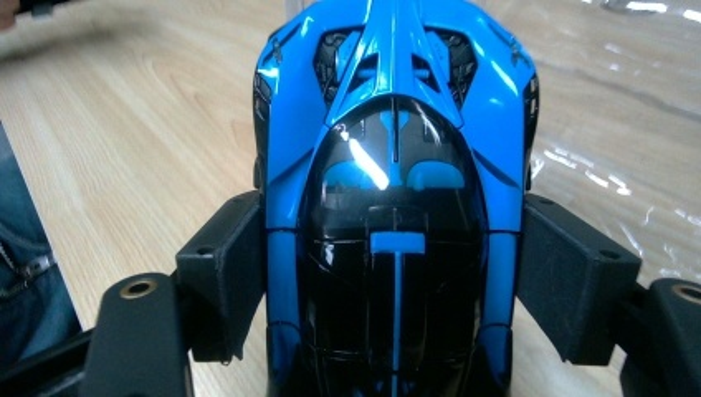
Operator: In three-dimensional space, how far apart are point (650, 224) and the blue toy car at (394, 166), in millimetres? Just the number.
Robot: 172
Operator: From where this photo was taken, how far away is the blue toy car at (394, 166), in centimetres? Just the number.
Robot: 7
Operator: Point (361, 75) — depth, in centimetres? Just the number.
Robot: 8
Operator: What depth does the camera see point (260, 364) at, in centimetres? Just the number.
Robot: 14
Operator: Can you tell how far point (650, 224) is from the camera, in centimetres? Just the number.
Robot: 17
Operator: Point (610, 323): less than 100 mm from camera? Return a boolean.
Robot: true
